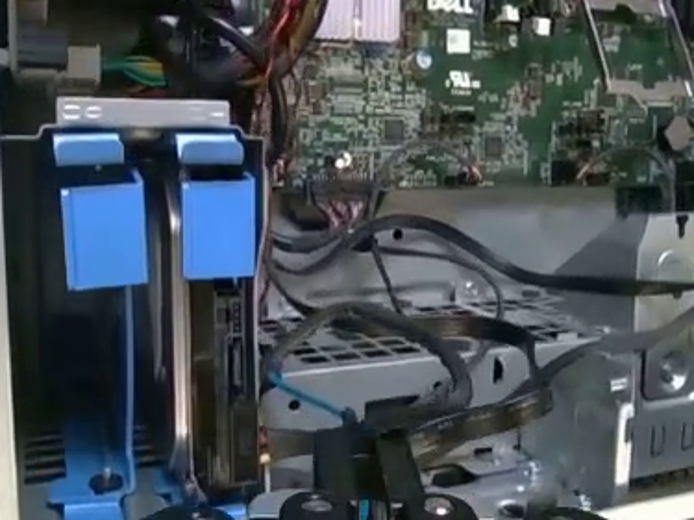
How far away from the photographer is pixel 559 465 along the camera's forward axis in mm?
295

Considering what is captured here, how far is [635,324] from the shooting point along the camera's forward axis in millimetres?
338

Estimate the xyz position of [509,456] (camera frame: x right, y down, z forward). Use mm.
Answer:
(68, 82, 314)

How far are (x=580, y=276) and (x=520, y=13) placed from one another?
13.5 centimetres

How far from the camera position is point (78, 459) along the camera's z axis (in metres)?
0.241

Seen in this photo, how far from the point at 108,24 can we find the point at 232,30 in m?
0.086

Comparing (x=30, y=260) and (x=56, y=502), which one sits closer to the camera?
(x=56, y=502)

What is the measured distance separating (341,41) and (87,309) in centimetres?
17.2

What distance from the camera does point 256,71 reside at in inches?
11.17

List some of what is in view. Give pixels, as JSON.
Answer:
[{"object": "dark wire", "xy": [450, 420]}]

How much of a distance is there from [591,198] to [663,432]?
5.65 inches

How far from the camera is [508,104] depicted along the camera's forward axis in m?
0.395

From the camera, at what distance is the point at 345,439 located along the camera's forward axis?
0.517 ft

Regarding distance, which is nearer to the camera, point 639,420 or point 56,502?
point 56,502

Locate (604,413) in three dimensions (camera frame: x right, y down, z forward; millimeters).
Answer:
(90, 54, 266)

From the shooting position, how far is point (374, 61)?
0.359 metres

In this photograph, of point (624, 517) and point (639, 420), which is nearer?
point (624, 517)

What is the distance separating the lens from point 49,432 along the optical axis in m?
0.265
